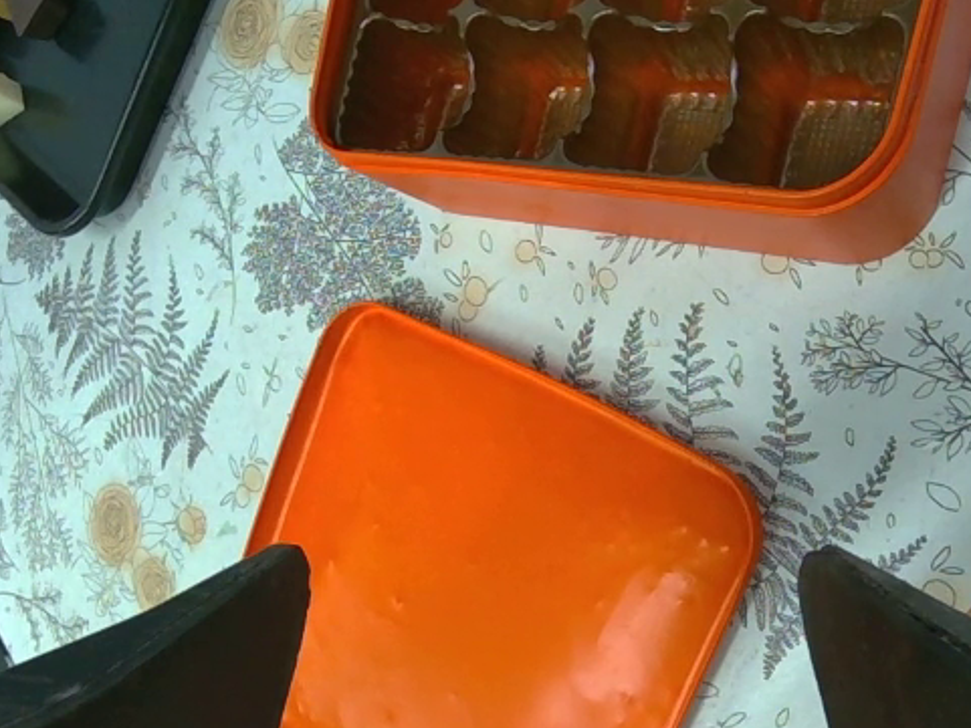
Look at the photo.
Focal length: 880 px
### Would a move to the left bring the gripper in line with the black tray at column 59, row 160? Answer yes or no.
yes

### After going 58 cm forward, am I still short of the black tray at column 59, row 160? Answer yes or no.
no

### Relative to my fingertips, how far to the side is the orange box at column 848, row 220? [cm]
right 7.0 cm

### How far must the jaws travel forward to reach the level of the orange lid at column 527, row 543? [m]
0.086 m

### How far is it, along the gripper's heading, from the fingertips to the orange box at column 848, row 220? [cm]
9.5 cm

